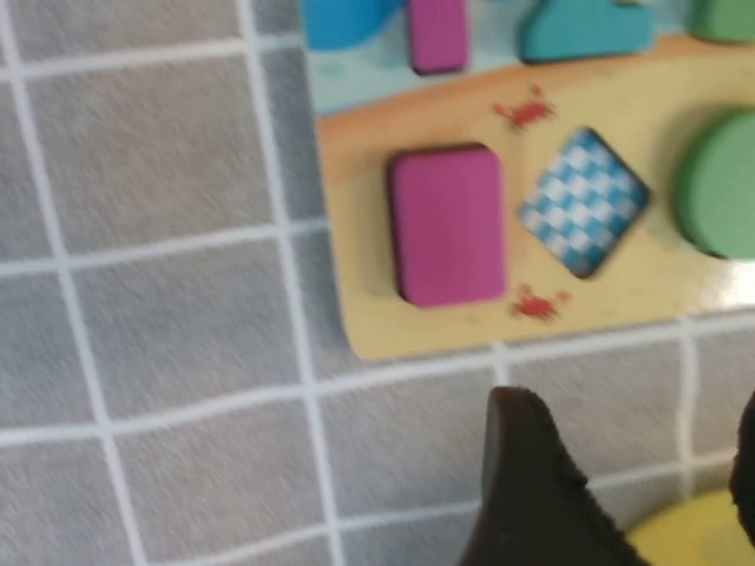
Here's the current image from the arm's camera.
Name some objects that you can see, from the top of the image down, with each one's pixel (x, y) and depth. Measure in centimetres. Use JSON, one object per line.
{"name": "teal boat puzzle piece", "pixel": [557, 30], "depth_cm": 14.7}
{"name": "magenta rectangular block", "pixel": [439, 41], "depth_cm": 14.4}
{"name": "wooden puzzle board", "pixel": [650, 107], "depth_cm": 16.0}
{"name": "green round block", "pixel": [714, 203], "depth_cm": 15.9}
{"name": "magenta rectangular block", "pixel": [447, 206], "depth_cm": 15.2}

